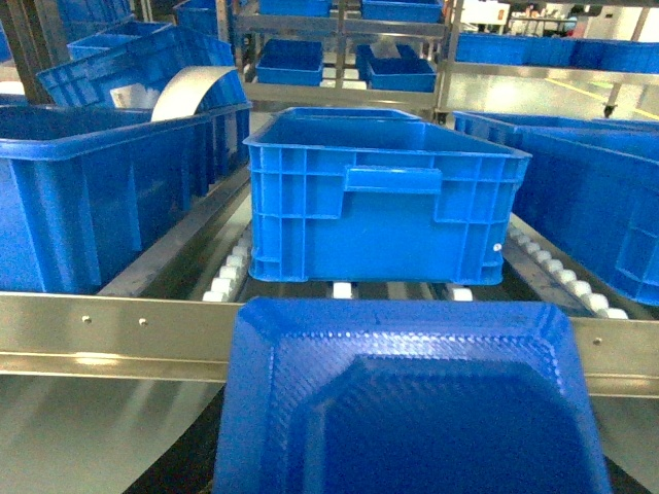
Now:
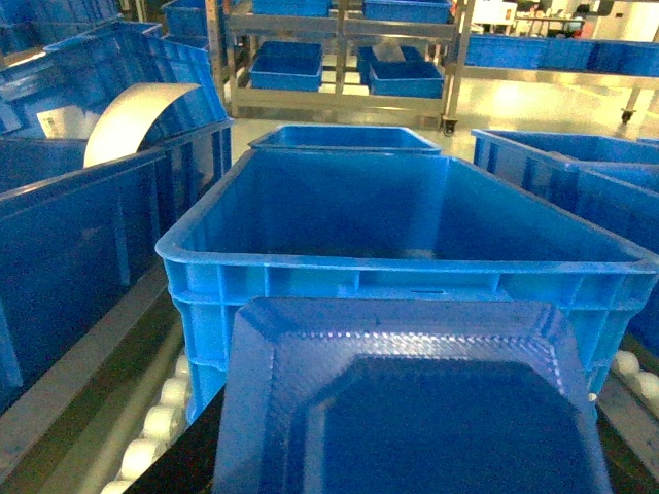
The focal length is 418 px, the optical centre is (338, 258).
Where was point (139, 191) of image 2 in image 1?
[195, 144]
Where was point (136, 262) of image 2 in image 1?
[192, 196]
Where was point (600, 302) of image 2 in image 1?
[495, 177]
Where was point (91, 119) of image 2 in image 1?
[151, 94]
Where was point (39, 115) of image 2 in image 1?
[112, 91]
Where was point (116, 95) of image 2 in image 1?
[174, 74]
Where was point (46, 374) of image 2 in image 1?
[154, 244]
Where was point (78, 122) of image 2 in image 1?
[142, 97]
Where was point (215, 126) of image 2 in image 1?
[239, 105]
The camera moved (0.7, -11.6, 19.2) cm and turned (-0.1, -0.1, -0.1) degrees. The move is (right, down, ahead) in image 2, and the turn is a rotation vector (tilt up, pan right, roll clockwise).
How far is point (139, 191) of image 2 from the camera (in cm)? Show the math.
Match in image 1: (195, 144)
Lens distortion: small
Without the rotation = (195, 144) rotated by (0.1, 0.1, 0.1) degrees = (196, 143)
Shift in x = 196 - 139 = 57 px
Pixels from centre = 196 - 338 = -142 px
Depth = (focal length · move right - pixels from centre · move ahead) / shift = (418 · 0.7 - (-142) · 19.2) / 57 = (292.6 - (-2726.4)) / 57 = 3019 / 57 = 53.0 cm
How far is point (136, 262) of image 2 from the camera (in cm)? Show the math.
Match in image 1: (192, 196)
Lens distortion: small
Without the rotation = (192, 196) rotated by (0.1, 0.1, 0.1) degrees = (193, 195)
Shift in y = 195 - 262 = -67 px
Pixels from centre = 195 - 258 = -63 px
Depth = (focal length · move down - pixels from centre · move ahead) / shift = (418 · (-11.6) - (-63) · 19.2) / (-67) = (-4848.8 - (-1209.6)) / (-67) = -3639.2 / (-67) = 54.3 cm
